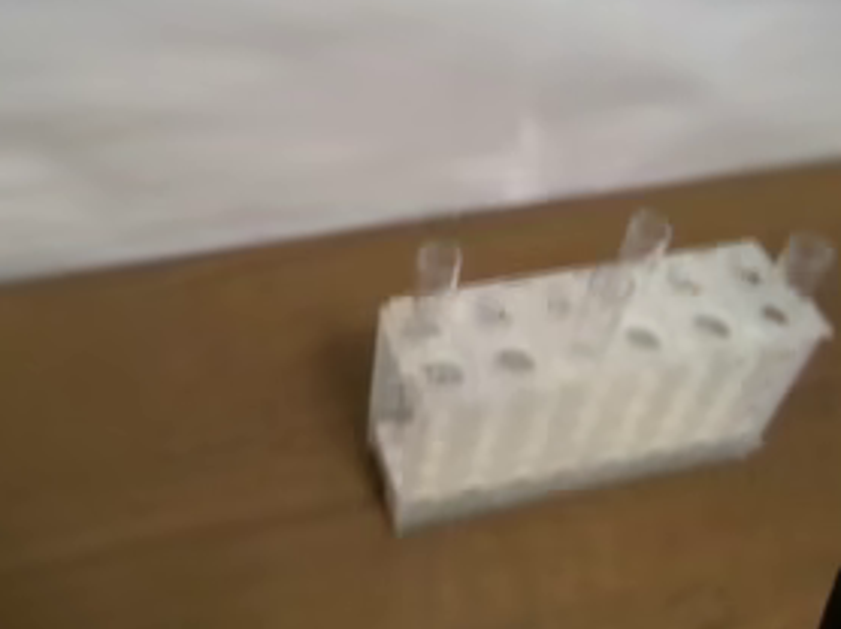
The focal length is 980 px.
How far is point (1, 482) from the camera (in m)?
0.44
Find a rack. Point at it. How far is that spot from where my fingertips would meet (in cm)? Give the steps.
Where the fingertips would meet: at (336, 624), depth ≈ 9.7 cm
Rack: at (600, 388), depth ≈ 38.9 cm
Ahead = object depth − fingertip depth = 38.9 − 9.7 = 29.2 cm
Right of the fingertips ≈ 10.5 cm
Down from the fingertips ≈ 1.4 cm
Straight-line distance = √(ahead² + right² + down²) = √(29.2² + 10.5² + 1.4²) = 31.1 cm
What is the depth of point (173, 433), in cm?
46.1
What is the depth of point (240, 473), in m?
0.45
